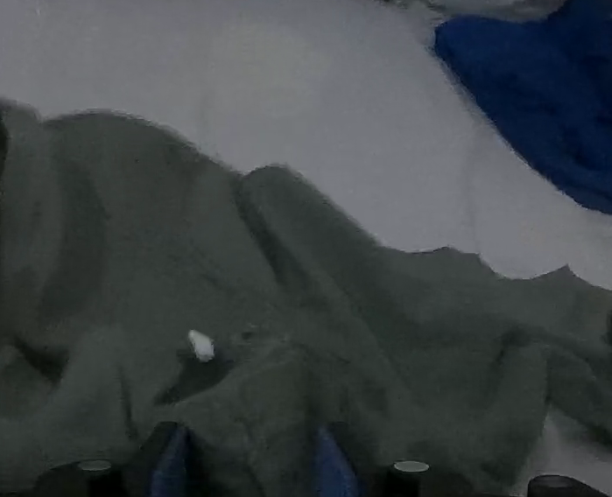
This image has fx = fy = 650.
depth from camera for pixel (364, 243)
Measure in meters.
I'd say 0.30 m.
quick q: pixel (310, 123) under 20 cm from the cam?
no
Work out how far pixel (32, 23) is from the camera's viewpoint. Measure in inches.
15 in from the camera.
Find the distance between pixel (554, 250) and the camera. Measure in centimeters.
It's about 44 cm away.
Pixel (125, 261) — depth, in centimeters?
24 cm, roughly.
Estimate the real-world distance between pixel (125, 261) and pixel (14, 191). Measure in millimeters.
Best guess: 51 mm.
